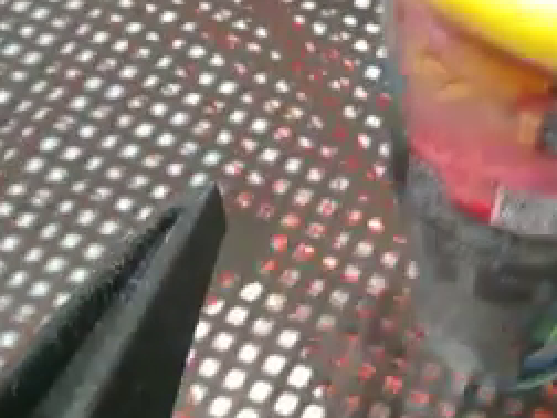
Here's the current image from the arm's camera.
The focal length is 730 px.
the depth at point x=381, y=246, in centimetres? No need to be exact. Just the number.

27

Depth reading at the cart at x=5, y=111, in centimetres? No need to be exact. Just the number.

32

What's the camera's distance to point x=242, y=264, in centimetres? No need to be exact. Just the number.

28

